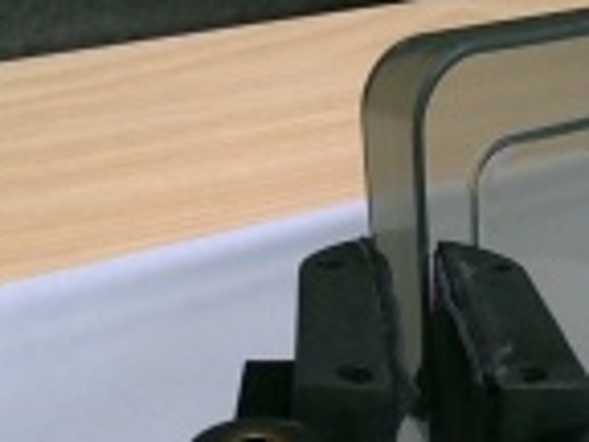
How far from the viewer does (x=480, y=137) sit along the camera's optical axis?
110 millimetres

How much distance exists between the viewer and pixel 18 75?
30.0 cm

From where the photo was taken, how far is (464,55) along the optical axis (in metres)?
0.107

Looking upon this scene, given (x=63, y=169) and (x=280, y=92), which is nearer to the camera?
(x=63, y=169)

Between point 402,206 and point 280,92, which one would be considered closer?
point 402,206

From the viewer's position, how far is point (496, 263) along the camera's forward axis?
10.0 centimetres

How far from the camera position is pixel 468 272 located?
0.098m

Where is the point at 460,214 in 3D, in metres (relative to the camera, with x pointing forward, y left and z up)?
(0.115, -0.022, 0.001)

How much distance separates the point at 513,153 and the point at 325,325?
1.56 inches

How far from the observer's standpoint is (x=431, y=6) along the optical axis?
35.9 cm

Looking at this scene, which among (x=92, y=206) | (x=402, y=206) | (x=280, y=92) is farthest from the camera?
(x=280, y=92)

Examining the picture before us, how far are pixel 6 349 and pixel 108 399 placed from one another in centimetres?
2.8

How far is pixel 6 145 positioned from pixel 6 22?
0.997 meters

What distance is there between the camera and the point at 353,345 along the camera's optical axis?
0.286ft

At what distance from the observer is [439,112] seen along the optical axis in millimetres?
107

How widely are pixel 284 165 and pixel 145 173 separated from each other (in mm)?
45

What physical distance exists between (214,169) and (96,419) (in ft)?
0.342

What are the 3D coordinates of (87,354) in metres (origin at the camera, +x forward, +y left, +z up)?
(0.219, 0.051, -0.033)

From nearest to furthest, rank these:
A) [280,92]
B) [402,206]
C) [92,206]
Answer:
[402,206]
[92,206]
[280,92]

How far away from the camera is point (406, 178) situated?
10.7cm

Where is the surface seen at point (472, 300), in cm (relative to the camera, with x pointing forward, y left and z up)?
(9.2, -1.9, -0.8)

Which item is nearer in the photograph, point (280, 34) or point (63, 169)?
point (63, 169)
